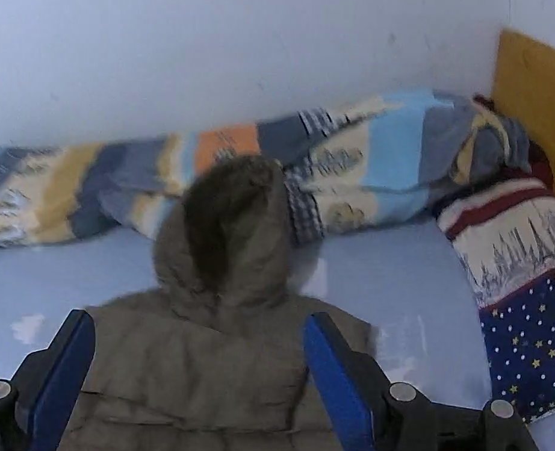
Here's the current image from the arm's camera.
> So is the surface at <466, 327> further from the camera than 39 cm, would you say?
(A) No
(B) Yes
B
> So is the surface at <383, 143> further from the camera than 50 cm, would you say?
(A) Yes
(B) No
A
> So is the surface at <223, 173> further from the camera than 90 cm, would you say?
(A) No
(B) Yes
A
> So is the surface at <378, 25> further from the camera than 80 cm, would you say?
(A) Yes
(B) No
A
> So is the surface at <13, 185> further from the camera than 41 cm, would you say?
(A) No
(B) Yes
B
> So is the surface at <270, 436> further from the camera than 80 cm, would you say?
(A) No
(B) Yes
A
